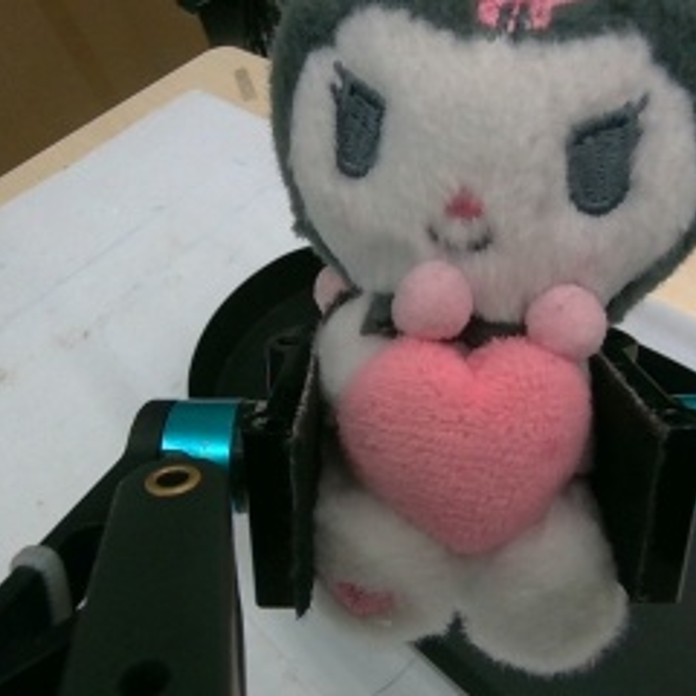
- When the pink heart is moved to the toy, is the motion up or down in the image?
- Up
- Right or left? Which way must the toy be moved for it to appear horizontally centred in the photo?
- Left
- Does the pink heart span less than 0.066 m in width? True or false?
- True
